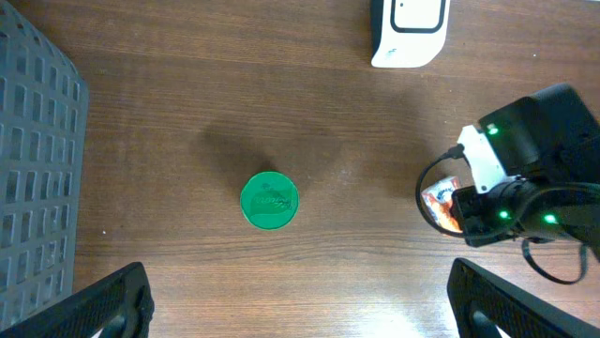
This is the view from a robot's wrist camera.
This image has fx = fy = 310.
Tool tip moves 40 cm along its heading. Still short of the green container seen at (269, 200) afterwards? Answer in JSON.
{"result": false}
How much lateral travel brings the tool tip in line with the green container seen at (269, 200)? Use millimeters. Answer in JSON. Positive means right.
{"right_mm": -35}
